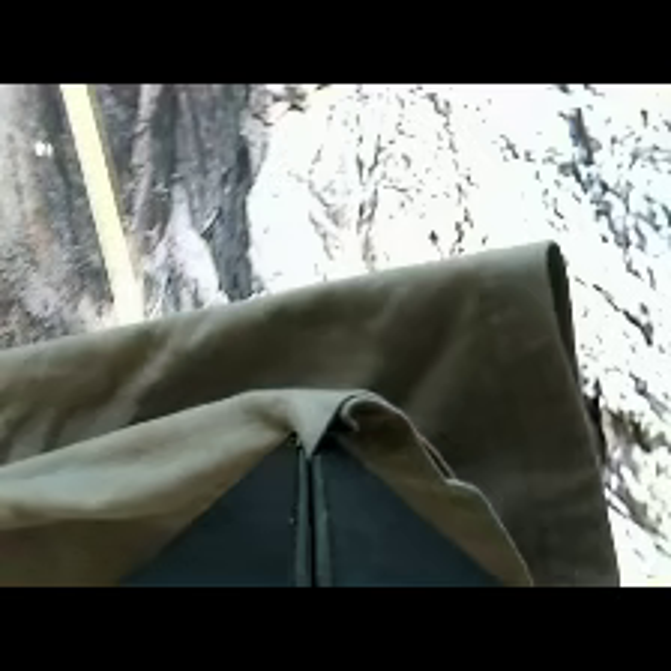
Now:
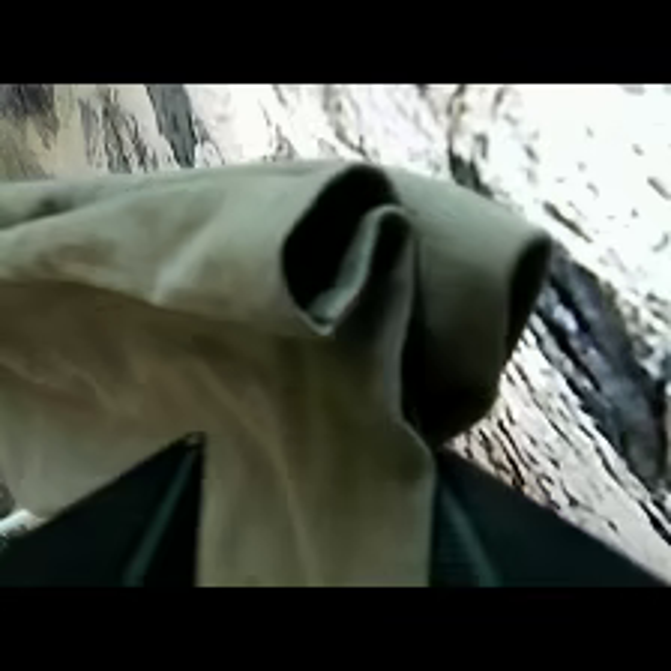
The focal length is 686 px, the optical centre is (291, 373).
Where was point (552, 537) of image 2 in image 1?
on the gripper
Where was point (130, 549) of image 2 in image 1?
on the gripper
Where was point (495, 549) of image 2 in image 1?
on the gripper
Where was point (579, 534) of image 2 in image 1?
on the gripper
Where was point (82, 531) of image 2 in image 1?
on the gripper
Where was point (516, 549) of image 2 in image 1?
on the gripper
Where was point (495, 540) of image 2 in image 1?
on the gripper
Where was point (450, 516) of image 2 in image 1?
on the gripper
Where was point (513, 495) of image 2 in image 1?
on the gripper
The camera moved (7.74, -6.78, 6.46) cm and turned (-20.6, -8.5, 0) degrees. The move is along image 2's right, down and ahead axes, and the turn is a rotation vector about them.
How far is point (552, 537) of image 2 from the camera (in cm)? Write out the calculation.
Match in image 1: it moves with the camera, so can't triangulate
Depth ≈ 11.2 cm
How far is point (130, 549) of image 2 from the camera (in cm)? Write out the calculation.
Match in image 1: it moves with the camera, so can't triangulate
Depth ≈ 11.5 cm
